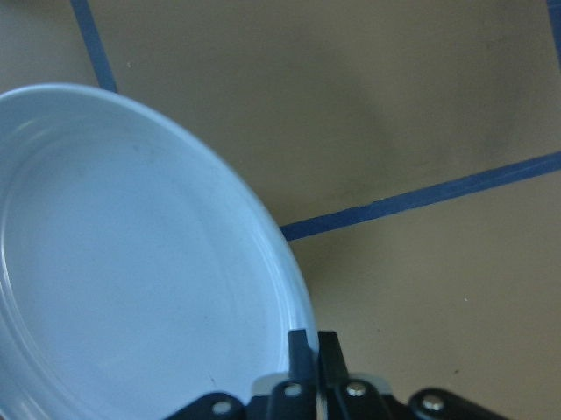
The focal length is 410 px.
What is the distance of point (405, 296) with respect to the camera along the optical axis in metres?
0.238

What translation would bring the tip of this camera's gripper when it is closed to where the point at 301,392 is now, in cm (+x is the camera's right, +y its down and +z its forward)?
(-0.7, -0.7, -4.8)

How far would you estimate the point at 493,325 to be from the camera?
0.234 metres

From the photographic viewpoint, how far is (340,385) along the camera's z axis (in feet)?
0.385

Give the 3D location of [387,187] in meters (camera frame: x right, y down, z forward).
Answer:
(0.059, -0.013, 0.228)

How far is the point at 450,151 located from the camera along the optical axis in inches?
8.69

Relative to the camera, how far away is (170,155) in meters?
0.196

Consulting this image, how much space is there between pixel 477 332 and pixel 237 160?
171mm

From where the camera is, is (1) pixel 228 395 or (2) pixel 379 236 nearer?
(1) pixel 228 395

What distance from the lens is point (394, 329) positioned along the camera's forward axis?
0.242 m

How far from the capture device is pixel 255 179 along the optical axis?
237mm

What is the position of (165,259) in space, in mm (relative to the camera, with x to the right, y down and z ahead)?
(-57, 24, 197)

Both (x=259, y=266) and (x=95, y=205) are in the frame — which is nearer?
(x=259, y=266)

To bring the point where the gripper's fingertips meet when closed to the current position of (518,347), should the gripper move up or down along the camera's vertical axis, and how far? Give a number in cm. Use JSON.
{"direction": "down", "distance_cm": 2.2}

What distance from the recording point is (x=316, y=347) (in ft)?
0.484

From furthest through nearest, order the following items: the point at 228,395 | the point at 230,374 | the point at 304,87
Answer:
the point at 304,87 → the point at 230,374 → the point at 228,395

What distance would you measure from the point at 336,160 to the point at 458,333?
124 millimetres

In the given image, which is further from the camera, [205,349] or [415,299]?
[415,299]

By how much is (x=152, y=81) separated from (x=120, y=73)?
20 mm

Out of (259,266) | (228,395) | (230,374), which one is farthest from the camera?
(230,374)

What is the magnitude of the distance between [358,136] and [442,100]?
0.048 metres

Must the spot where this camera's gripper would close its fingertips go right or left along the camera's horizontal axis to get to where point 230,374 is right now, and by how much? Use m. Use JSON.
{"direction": "left", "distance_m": 0.036}

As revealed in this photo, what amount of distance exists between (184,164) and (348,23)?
4.53 inches

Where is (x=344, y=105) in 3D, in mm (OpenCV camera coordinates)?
(34, -58, 224)

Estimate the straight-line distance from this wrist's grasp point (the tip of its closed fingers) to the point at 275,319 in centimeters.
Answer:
2.0

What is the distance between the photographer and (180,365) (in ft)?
0.619

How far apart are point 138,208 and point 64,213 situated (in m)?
0.038
